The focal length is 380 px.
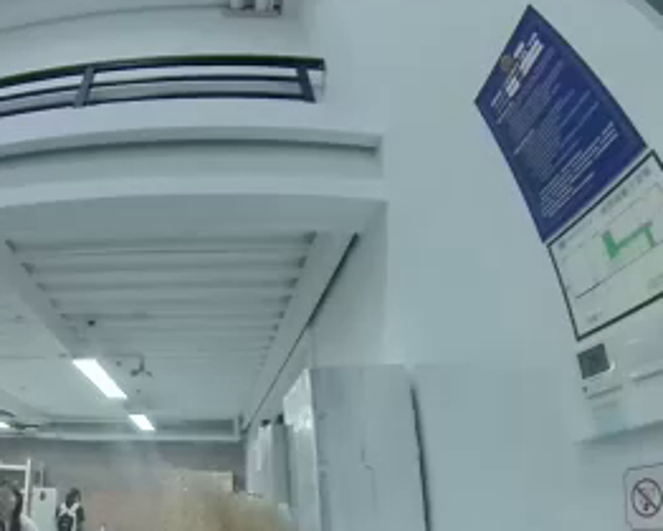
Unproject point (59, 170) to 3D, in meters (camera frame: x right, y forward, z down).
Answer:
(-1.072, 1.346, -0.458)

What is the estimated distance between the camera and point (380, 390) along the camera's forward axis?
4.174ft

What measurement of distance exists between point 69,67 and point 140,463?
5624 millimetres

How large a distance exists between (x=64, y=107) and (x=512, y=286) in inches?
91.65

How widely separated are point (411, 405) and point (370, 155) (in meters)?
1.07

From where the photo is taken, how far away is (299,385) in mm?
1321

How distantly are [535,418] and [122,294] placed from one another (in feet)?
8.10

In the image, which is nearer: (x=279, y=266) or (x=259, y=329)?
(x=279, y=266)

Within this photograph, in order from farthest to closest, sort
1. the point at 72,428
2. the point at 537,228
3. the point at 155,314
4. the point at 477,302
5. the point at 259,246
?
the point at 72,428, the point at 155,314, the point at 259,246, the point at 477,302, the point at 537,228

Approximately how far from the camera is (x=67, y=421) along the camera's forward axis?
4.91m

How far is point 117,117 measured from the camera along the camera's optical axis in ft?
4.76

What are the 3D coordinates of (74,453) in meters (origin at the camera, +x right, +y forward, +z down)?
(-4.110, 4.757, 3.006)

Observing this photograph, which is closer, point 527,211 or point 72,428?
point 527,211

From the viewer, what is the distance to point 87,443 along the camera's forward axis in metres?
4.92

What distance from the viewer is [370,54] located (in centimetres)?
178.5

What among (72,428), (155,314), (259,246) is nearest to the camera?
(259,246)

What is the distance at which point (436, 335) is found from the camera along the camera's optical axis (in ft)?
4.13

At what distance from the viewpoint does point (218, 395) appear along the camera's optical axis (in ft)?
14.81

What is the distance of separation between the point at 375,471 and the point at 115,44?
308.8 centimetres

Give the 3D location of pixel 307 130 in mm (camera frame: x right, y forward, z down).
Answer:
(-82, 1648, -564)

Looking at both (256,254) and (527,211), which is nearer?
(527,211)

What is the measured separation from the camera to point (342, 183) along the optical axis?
1648 millimetres

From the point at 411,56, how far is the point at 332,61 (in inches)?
40.06
